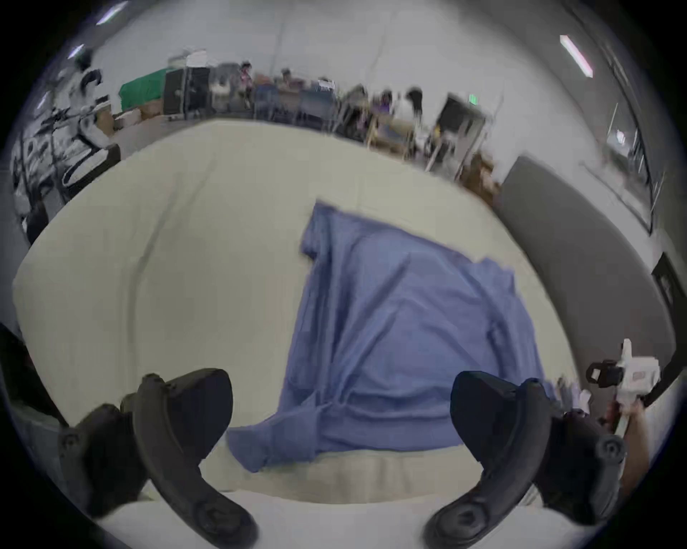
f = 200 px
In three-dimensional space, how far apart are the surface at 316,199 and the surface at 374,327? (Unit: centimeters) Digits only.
39.2

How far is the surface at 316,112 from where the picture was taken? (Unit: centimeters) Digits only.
224.4

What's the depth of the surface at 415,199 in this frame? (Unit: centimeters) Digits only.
81.2

